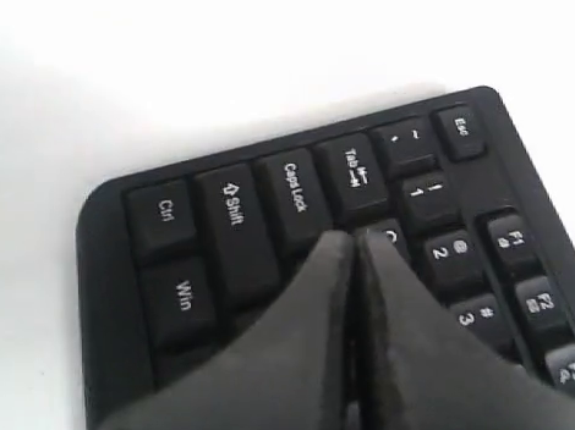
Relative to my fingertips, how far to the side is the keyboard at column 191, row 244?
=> Left: 0.05 metres.
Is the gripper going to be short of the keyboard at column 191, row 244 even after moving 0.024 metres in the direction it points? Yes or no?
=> Yes.
